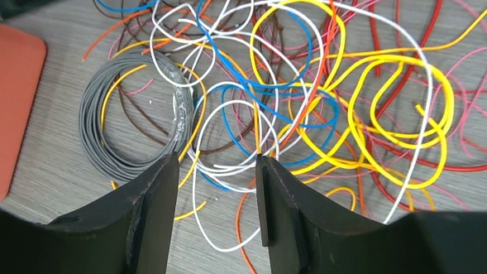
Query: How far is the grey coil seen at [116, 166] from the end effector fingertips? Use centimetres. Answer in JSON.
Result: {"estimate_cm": 16.9}
